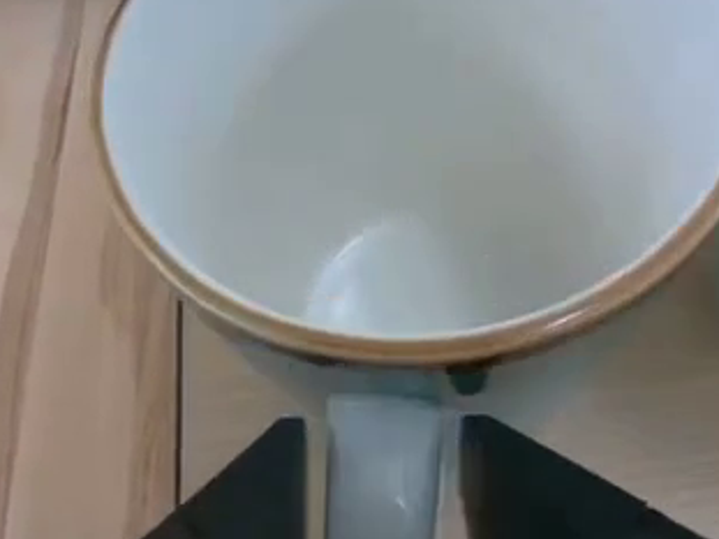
> Estimate the extra distance from the camera to pixel (334, 142) compared with pixel (525, 341). Measure in mm.
58 millimeters
> Which is more close to camera, pixel (398, 102) or pixel (3, 318)?
pixel (398, 102)
> what depth is pixel (373, 241) at
Measure in mm.
153 millimeters
> Give me the depth of pixel (687, 160). Measure in mm.
112 millimeters
> Distance from camera to pixel (528, 126): does it exceed 300 millimeters? Write 1 for yes and 0 for no.
0
> What's the spatial distance between pixel (528, 126) and pixel (334, 142)? Measure in mm.
37 millimeters
